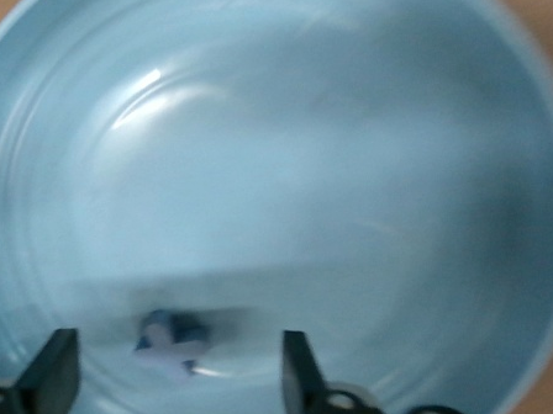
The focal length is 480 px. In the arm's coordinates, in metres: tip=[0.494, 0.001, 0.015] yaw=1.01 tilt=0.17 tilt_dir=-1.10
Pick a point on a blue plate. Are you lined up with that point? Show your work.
Blue plate: at (32, 134)
Going straight down, the gripper lands at: (183, 348)
Gap right in the image ≈ -0.049 m
Gap up in the image ≈ 0.080 m
Image right, in the arm's axes = (cos(yaw), sin(yaw)) = (cos(1.01), sin(1.01)) = (0.532, 0.847)
Image up, in the arm's axes = (-sin(yaw), cos(yaw)) = (-0.847, 0.532)
Move = gap right × image right + gap up × image up = -0.049 × (0.532, 0.847) + 0.080 × (-0.847, 0.532) = (-0.094, 0.001) m
Goal = tip + move = (0.494, 0.001) + (-0.094, 0.001) = (0.400, 0.002) m
Distance to move = √((-0.094)² + 0.001²) = 0.094 m
Lined up (within 0.02 m)? 0.094 ≥ 0.02, so no
